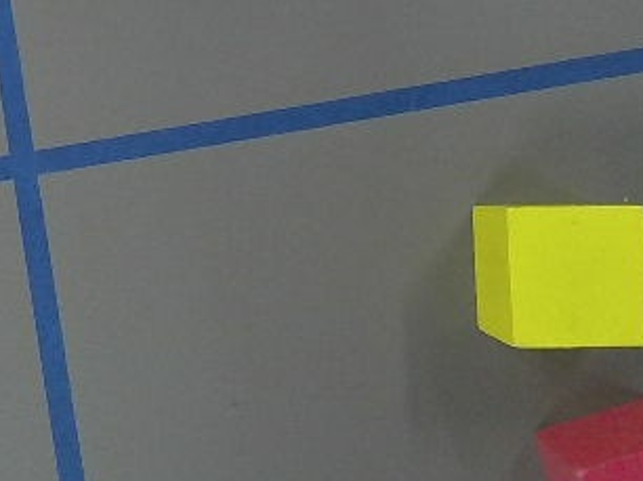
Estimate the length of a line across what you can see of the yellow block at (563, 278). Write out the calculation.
Physical size ≈ 4.9 cm
Edge pixels: (563, 206), (563, 347)
Size in pixels = 347 − 206 = 141 px
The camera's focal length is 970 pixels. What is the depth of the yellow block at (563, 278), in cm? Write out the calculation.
Distance from the camera = focal length × physical size / size in pixels = 970 × 4.9 / 141 = 33.7 cm
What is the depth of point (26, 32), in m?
0.403
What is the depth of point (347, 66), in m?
0.400
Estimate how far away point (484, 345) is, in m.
0.392
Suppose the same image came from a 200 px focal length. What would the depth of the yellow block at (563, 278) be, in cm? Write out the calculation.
Distance from the camera = focal length × physical size / size in pixels = 200 × 4.9 / 141 = 7.0 cm
